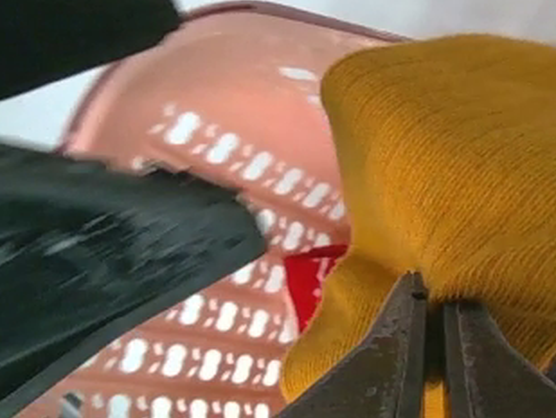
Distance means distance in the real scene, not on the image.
The Euclidean distance from the point at (x=301, y=47) to the point at (x=269, y=213) measures 11.4 cm.
Of the point at (x=301, y=47) and the point at (x=499, y=348), the one farther from the camera is the point at (x=301, y=47).
The point at (x=499, y=17) sits 40.4 cm from the camera.
The distance between the lens and the point at (x=353, y=393) is 9.0 cm.
As far as I can tell, the point at (x=161, y=327) is 32.8 cm from the camera.
Of the point at (x=269, y=213) and the point at (x=493, y=373), nearest the camera position is the point at (x=493, y=373).
